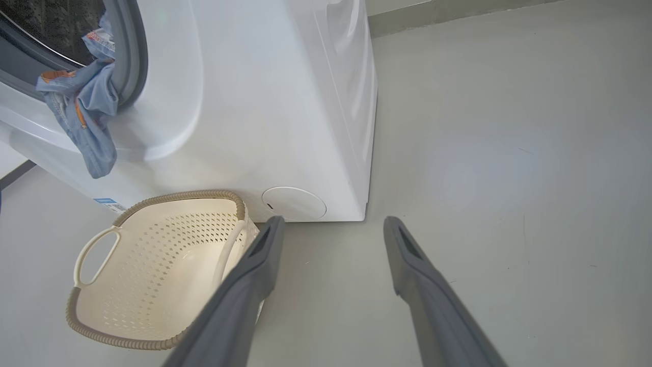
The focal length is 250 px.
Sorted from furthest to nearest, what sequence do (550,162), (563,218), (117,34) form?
(550,162) > (563,218) > (117,34)

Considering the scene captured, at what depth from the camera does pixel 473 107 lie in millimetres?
511

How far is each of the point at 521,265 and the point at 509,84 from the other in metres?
0.398

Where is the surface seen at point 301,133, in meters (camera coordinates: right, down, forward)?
(-0.026, -0.053, 0.273)

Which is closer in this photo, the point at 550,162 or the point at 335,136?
the point at 335,136

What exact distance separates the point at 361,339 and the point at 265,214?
0.251 metres

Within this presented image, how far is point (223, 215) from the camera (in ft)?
1.433

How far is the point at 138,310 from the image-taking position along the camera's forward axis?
440 millimetres

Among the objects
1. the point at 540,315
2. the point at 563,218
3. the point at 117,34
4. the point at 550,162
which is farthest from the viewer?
the point at 550,162

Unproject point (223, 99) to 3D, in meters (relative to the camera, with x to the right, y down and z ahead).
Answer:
(-0.104, -0.084, 0.252)

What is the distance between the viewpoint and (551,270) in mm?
307

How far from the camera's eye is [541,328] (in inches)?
10.90

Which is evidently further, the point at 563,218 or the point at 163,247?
the point at 163,247

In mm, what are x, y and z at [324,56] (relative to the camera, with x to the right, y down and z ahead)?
(0, -124, 245)

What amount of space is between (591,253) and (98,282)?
0.725 meters

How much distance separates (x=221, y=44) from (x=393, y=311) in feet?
1.208

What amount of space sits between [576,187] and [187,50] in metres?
0.538

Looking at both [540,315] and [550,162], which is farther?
[550,162]

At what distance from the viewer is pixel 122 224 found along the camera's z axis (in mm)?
436

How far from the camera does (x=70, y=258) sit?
622mm

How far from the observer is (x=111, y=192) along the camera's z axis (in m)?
0.473

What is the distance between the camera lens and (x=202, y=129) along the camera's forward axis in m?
0.293

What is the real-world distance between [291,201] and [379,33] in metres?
0.683
